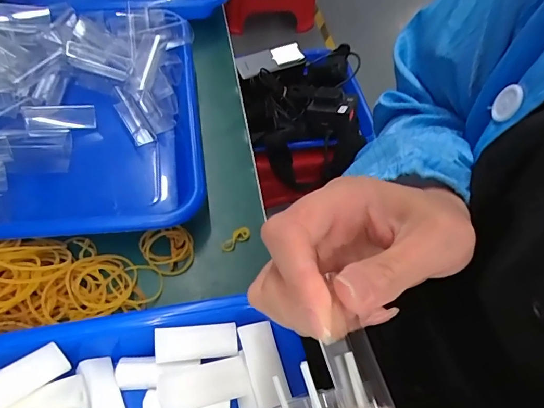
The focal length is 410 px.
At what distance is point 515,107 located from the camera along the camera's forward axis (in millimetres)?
242

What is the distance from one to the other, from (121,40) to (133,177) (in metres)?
0.136

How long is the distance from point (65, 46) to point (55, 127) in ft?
0.237

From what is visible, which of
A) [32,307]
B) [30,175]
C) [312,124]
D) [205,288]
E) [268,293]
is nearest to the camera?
[268,293]

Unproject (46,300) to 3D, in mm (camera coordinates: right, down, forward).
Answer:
(-134, 57, 229)

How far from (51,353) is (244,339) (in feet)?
0.330

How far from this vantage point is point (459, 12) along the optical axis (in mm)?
308

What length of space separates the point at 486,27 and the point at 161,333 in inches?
10.73

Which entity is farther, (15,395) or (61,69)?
(61,69)

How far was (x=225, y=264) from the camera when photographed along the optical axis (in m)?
0.278

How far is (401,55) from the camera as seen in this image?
0.388 metres

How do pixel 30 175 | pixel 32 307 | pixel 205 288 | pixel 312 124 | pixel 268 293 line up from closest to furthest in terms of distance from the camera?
1. pixel 268 293
2. pixel 32 307
3. pixel 205 288
4. pixel 30 175
5. pixel 312 124

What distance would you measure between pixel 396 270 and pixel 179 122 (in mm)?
238

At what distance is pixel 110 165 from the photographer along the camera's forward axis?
0.319 meters

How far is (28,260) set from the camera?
0.794ft

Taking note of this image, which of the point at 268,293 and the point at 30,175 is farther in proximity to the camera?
the point at 30,175

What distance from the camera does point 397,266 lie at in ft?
0.519

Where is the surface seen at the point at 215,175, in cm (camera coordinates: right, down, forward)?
(-4.5, -2.2, 32.2)

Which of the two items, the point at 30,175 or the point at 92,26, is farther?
the point at 92,26

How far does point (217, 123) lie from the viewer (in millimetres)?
356

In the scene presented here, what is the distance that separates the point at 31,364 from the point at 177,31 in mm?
290

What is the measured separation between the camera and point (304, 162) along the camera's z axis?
711 mm

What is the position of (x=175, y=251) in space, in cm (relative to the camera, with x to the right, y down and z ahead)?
(-6.7, 3.3, 27.5)
